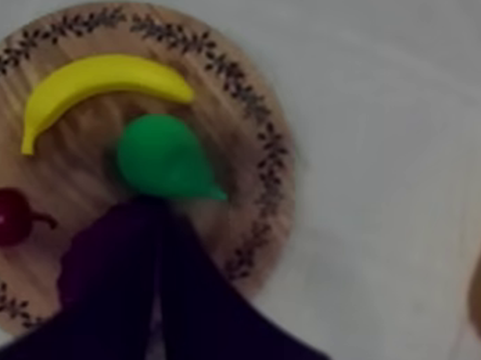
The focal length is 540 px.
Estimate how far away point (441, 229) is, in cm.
39.1
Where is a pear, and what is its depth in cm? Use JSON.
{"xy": [161, 155], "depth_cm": 37.8}
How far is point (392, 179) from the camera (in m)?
0.404
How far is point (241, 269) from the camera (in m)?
0.386
